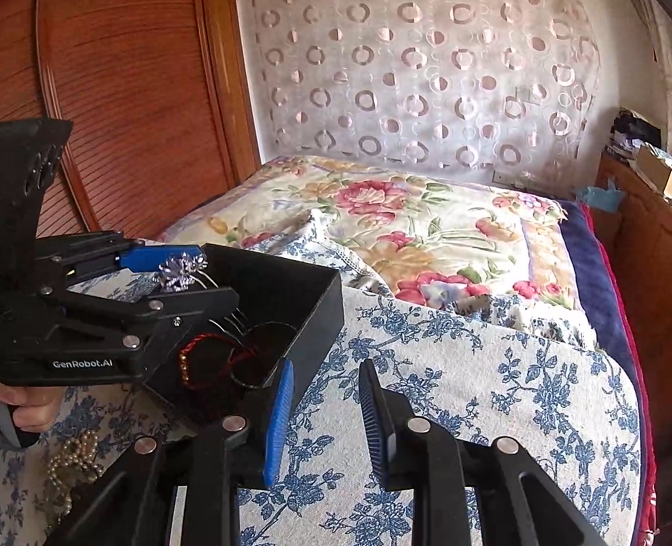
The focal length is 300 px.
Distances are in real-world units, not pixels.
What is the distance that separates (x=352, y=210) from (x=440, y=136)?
1.13m

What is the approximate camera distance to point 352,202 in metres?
1.04

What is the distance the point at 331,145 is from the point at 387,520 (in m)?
2.14

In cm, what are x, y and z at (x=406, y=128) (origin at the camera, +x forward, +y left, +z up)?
(172.2, -46.2, 94.0)

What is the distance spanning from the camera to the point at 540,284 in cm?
63.8

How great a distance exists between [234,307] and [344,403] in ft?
0.30

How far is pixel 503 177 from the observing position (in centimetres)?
163.8

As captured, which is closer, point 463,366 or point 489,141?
point 463,366

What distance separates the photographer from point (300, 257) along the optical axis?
0.74 metres

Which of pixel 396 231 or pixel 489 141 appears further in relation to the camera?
pixel 489 141

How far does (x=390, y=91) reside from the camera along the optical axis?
1600 mm

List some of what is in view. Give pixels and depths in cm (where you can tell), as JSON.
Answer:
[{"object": "bracelet", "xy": [212, 350]}, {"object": "pearl necklace", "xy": [72, 456]}, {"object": "ornament", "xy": [181, 269], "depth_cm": 16.5}, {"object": "cushion", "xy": [471, 380], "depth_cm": 17.9}, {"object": "tray", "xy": [312, 302]}, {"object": "wooden panel", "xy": [135, 91], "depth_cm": 69.4}]

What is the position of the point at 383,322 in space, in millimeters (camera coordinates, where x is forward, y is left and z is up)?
(228, -37, -38)

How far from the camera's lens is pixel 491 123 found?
1.47m

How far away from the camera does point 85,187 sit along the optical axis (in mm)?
632

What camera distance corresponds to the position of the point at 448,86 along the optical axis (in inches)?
56.69

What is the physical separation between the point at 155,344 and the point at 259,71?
7.544 feet

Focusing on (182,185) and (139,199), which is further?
(182,185)
